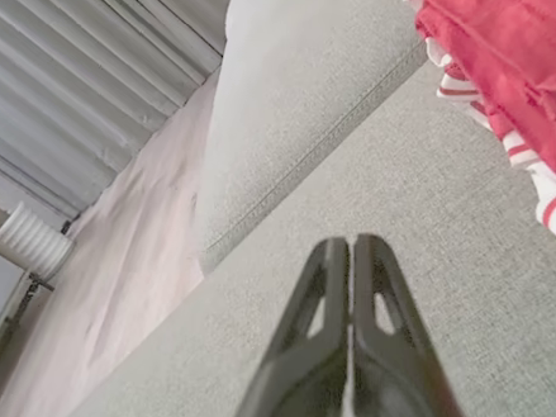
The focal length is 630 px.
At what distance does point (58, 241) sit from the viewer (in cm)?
351.0

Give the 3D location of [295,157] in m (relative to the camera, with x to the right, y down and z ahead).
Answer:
(0.019, -0.051, 0.630)

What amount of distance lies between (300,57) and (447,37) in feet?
1.839

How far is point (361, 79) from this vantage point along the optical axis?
604mm

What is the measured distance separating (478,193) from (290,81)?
47.6cm

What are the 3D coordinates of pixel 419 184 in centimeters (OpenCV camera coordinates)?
(7.0, -1.2, 30.2)

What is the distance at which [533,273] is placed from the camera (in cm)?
20.8

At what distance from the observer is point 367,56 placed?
61.3 centimetres

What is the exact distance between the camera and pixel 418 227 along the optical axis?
0.279m

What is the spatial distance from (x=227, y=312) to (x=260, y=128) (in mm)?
349

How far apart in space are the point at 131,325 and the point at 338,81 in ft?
4.708

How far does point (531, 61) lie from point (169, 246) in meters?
2.001

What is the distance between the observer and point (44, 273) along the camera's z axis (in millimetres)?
3385

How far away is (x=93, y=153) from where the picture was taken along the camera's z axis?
4021 mm

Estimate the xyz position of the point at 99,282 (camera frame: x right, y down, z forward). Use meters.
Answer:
(-0.700, 0.291, 2.563)

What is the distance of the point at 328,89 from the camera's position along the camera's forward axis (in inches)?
25.12

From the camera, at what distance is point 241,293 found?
39.2 centimetres

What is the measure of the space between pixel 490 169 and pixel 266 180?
39.7 cm
